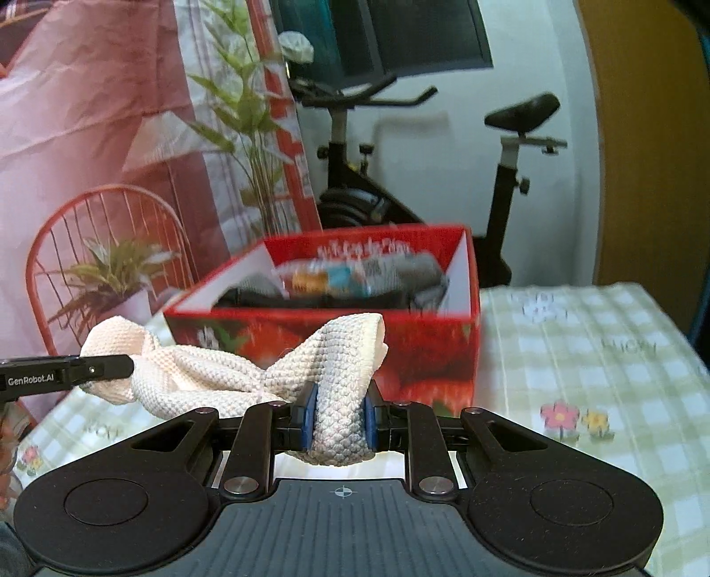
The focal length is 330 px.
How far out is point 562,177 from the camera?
0.937 meters

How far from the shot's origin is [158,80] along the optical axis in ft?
1.814

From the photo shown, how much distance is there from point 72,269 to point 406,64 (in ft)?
4.645

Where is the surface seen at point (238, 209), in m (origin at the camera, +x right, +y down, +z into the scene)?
(-0.276, -0.275, 0.851)

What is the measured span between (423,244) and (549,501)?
15.65 inches

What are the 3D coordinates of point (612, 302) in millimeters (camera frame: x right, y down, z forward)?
(423, -13, 386)

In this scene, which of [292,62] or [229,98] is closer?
[229,98]

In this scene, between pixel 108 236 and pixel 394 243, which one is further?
pixel 108 236

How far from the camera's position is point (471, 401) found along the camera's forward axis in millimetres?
246

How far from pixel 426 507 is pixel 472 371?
0.647 feet

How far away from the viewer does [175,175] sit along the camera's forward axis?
0.671 m

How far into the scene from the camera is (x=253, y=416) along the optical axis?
0.085 meters

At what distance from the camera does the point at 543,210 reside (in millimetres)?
1040

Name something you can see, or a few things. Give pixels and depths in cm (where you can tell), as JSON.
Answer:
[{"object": "table", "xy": [599, 369], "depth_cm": 28.5}, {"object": "exercise bike", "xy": [510, 178], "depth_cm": 81.9}, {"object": "red wire chair", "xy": [89, 231]}, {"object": "cloth", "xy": [213, 377], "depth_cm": 16.8}, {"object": "potted plant", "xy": [111, 275], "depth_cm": 57.8}]

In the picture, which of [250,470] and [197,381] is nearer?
[250,470]

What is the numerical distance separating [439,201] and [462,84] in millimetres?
491

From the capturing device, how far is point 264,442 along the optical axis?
7.2cm

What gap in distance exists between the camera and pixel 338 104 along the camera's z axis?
0.795 m
